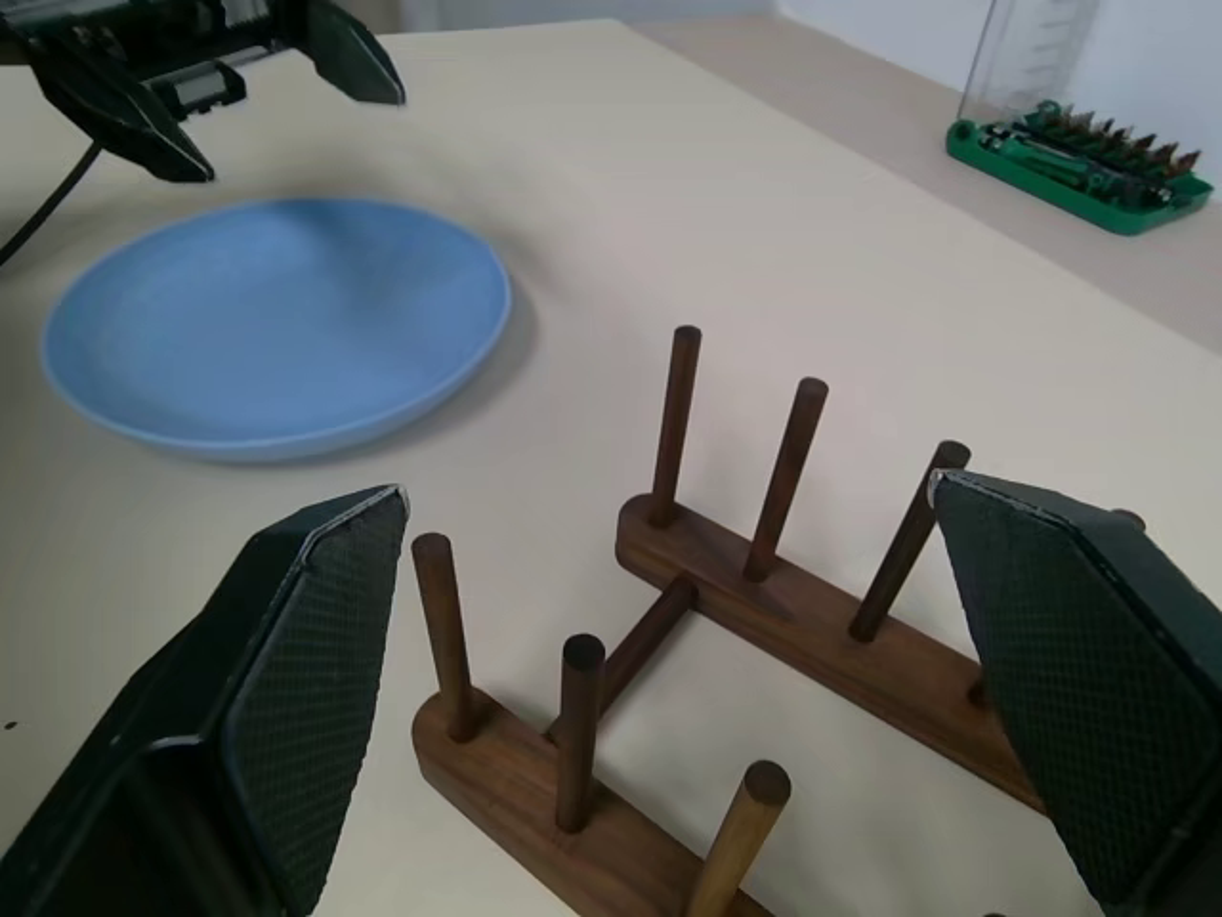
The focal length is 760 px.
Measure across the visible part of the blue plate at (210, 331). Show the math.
Physical size: about 18.0 cm
Edge pixels: (46, 331), (501, 331)
Apparent size = 501 - 46 = 455 px
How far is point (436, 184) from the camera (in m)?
0.457
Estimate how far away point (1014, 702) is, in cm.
8.4
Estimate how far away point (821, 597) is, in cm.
23.8
